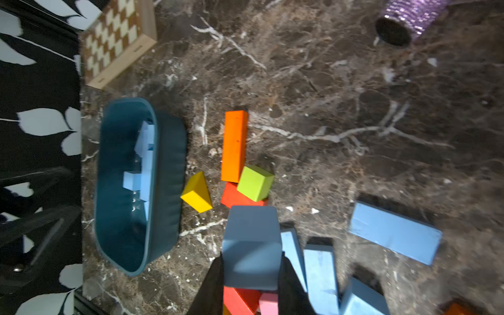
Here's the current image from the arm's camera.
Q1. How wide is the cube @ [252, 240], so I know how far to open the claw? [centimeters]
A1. 3.0

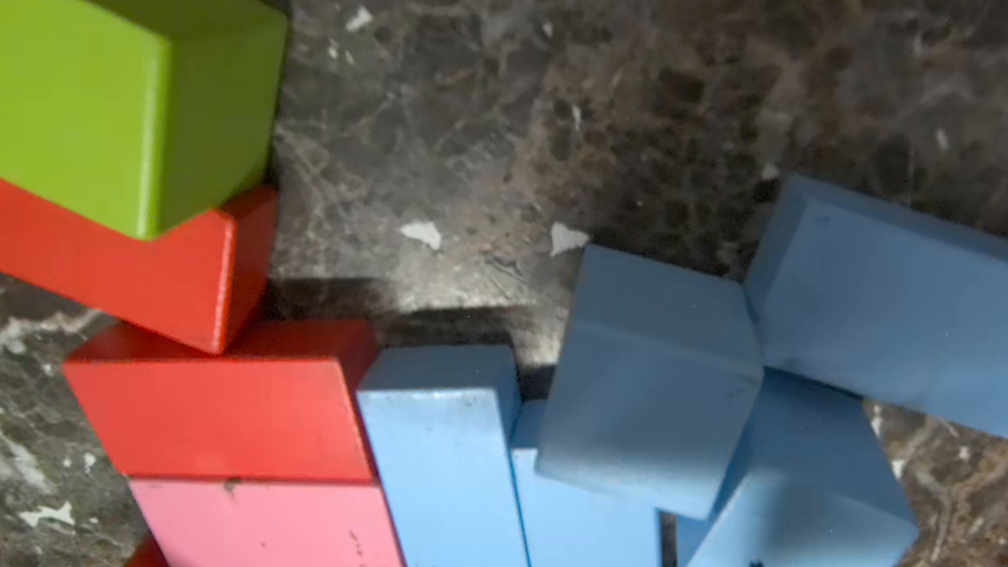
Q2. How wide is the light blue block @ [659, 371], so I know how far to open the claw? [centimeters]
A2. 2.9

